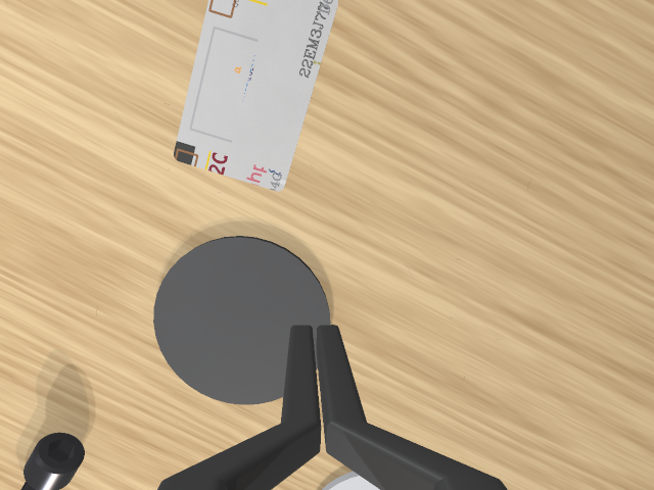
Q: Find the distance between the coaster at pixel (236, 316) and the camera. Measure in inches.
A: about 7.4 inches
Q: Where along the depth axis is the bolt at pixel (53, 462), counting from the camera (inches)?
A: about 7.2 inches
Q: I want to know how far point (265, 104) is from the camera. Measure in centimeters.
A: about 17.2 centimeters
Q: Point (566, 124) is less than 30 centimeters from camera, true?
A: yes
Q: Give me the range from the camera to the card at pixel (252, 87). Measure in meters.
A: about 0.170 meters
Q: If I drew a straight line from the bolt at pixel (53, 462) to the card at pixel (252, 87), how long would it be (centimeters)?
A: about 20.9 centimeters
